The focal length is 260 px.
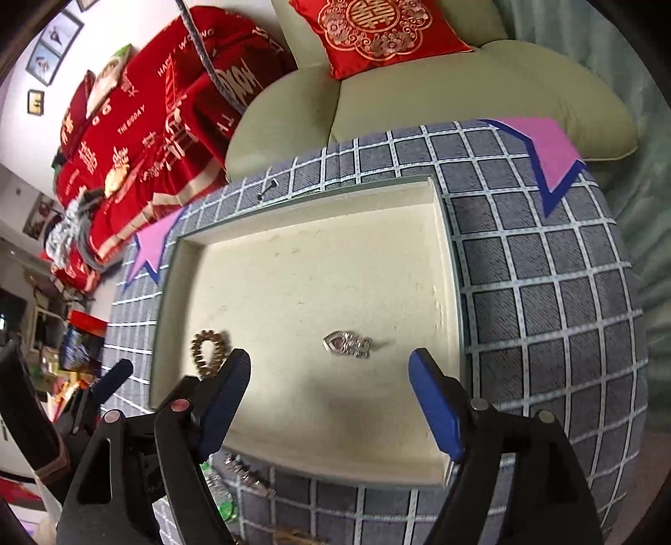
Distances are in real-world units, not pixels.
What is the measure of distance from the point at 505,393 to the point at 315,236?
198 millimetres

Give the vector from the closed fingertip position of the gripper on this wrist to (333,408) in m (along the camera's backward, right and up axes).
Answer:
(-0.042, 0.002, -0.051)

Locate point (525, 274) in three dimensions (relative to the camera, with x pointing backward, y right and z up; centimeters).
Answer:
(-15.0, 14.4, 0.9)

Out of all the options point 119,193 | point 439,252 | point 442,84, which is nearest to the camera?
point 439,252

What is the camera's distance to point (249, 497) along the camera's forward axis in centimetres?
16.8

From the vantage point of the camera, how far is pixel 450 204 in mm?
190

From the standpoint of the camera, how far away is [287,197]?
0.262 meters

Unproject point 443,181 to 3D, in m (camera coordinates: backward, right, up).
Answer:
(-0.199, 0.101, 0.093)

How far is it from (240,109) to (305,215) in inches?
22.56

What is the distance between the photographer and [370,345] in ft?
0.581

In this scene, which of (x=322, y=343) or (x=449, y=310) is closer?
(x=449, y=310)

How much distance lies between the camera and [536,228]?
155 millimetres

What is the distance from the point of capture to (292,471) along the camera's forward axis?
0.137m

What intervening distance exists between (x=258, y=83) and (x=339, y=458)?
111.8 cm

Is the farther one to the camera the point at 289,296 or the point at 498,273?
the point at 289,296

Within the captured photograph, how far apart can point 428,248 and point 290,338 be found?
128 millimetres

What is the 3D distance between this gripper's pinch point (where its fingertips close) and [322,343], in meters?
0.062

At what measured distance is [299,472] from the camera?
13.5 cm

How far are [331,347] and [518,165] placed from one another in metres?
0.236

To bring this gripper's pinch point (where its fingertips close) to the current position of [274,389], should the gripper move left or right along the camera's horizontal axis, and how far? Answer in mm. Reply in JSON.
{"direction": "left", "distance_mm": 45}

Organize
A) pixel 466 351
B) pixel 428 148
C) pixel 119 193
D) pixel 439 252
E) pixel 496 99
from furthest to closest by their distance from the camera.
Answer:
1. pixel 119 193
2. pixel 496 99
3. pixel 428 148
4. pixel 439 252
5. pixel 466 351

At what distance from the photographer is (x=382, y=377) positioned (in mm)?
166

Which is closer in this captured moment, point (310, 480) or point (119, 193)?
point (310, 480)

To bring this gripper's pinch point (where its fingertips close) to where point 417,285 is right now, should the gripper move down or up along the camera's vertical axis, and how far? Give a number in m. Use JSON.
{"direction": "up", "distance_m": 0.037}

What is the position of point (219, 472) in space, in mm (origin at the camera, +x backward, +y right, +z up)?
(-188, -108, -182)

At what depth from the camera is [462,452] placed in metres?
0.056

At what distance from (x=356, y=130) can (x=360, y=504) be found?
513 mm
